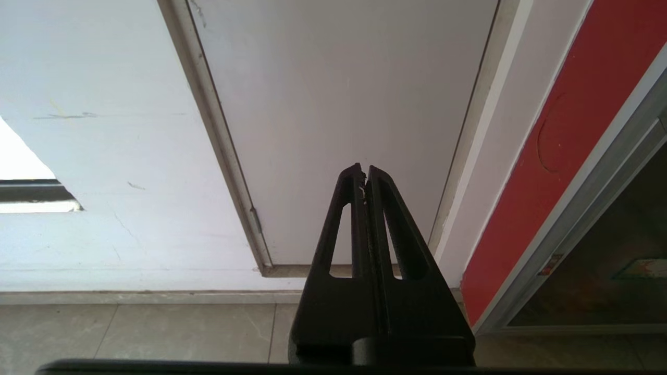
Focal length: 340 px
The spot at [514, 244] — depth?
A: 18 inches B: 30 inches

B

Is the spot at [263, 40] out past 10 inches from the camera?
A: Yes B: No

A

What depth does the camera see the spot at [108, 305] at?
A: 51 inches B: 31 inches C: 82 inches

A

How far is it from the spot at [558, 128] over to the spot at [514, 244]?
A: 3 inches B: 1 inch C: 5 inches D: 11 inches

D

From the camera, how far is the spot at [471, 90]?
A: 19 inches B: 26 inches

B

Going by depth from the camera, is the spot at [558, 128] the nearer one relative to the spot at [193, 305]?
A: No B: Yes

B

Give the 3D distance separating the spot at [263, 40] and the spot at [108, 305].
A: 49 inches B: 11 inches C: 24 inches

A

